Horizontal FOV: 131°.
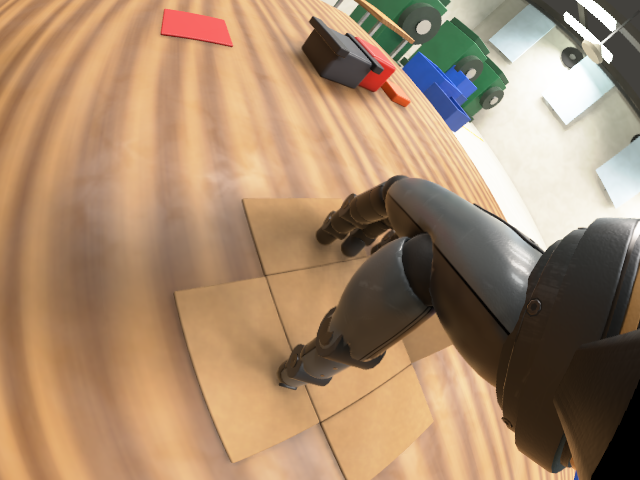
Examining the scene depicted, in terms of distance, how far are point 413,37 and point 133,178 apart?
480.8 cm

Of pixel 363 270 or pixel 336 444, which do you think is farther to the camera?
pixel 336 444

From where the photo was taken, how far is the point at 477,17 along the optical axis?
5791 millimetres

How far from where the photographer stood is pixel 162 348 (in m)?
0.123

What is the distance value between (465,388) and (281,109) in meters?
0.358

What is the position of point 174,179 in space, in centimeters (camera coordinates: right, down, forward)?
(-10.0, -4.2, 17.2)

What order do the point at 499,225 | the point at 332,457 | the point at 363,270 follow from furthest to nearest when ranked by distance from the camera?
1. the point at 332,457
2. the point at 363,270
3. the point at 499,225

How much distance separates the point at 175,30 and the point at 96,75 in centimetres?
14.2

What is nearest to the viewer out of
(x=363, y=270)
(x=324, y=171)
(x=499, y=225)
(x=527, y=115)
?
(x=499, y=225)

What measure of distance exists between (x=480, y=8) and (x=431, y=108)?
9.331 metres

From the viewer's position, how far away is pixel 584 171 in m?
4.744

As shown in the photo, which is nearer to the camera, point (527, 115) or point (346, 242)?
point (346, 242)

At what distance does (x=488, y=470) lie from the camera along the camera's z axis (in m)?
0.198

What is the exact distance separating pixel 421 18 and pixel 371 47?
424.0cm

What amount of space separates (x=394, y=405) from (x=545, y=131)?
336.06 inches

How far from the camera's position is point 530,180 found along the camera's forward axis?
6.012 meters

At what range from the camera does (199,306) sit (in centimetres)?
14.3

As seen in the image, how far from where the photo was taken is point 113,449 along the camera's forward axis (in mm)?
81

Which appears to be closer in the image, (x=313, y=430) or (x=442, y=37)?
(x=313, y=430)

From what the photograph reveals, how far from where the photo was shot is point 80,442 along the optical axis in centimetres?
7.3

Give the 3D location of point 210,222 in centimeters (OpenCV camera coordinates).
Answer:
(-7.2, -1.1, 17.5)

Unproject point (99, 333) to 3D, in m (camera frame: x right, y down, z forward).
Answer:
(-0.112, 0.047, 0.106)

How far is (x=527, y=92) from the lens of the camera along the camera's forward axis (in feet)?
18.262
